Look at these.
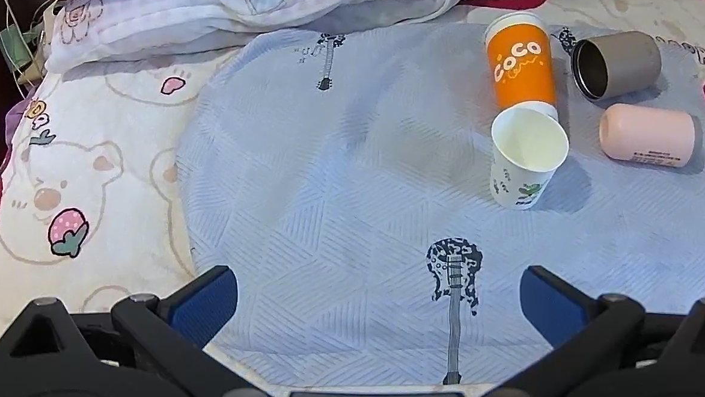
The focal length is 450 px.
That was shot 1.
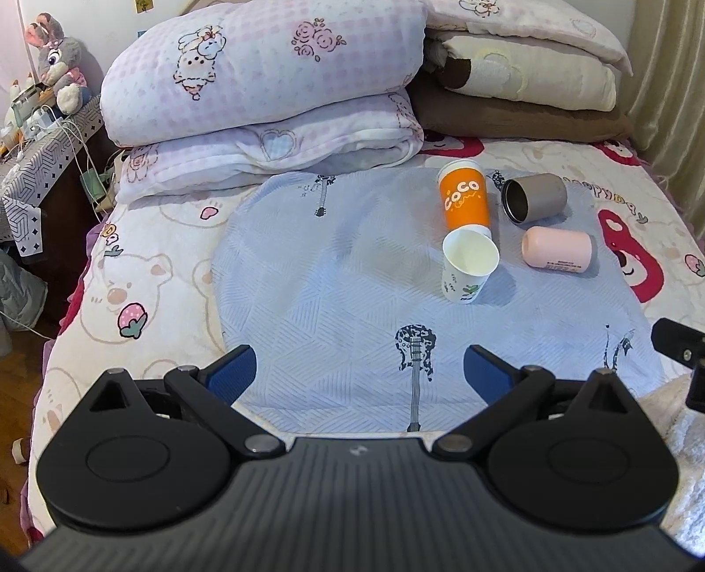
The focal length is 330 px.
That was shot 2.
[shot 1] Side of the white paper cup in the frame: right.
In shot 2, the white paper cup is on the right.
